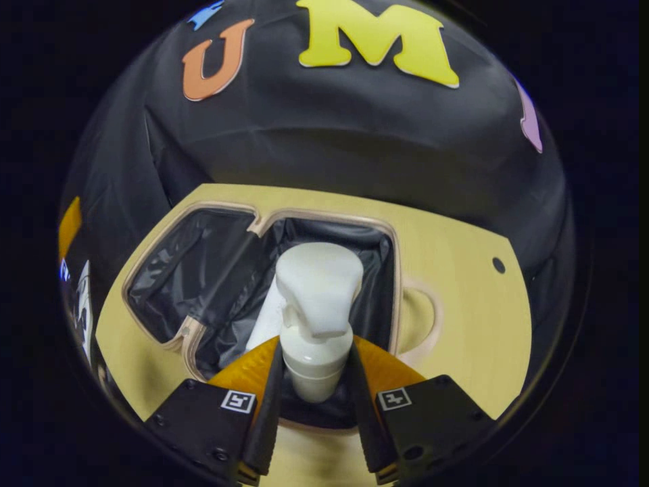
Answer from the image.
depth at the point at (442, 123):
41.9 centimeters
the point at (345, 114) z distance from camera:
46.7 centimeters
depth of the point at (282, 161):
54.7 centimeters
lens-to-point at (473, 222) distance:
58.2 centimeters
Euclidean distance the point at (442, 123) to the point at (403, 144):
13.0 centimeters
the point at (403, 144) distance from viewpoint:
50.2 centimeters
